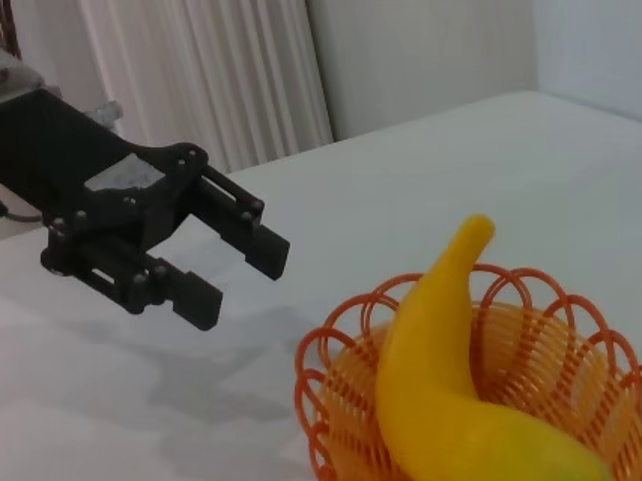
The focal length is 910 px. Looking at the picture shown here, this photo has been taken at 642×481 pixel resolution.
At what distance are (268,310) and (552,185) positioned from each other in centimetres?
21.1

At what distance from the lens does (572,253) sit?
0.493m

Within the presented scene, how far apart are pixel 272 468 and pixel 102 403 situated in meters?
0.114

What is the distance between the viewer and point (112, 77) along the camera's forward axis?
1.536 metres

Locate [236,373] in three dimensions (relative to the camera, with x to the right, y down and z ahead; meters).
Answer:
(-0.041, 0.065, 0.449)

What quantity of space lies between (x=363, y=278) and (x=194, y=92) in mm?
1177

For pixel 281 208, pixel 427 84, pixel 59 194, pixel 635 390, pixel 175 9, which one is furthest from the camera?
pixel 175 9

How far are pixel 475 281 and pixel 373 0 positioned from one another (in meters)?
0.932

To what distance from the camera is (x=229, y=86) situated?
1657 mm

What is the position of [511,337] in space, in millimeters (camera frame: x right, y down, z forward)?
(80, 41, 380)

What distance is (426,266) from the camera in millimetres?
512

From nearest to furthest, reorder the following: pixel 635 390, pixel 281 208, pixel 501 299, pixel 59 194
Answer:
1. pixel 635 390
2. pixel 59 194
3. pixel 501 299
4. pixel 281 208

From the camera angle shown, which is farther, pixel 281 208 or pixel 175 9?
pixel 175 9

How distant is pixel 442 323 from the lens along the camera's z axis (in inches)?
13.46

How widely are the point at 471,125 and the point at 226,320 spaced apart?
323 mm

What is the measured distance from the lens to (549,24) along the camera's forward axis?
746 mm

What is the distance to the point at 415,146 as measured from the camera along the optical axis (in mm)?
714

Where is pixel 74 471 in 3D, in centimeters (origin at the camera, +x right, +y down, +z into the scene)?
(-10.4, 9.8, 40.1)

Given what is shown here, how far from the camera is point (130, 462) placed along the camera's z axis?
39.9cm

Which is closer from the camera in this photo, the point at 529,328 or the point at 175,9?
the point at 529,328

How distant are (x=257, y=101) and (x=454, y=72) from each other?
61.4 cm

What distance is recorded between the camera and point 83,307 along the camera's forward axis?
555 mm

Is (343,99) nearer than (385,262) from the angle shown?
No
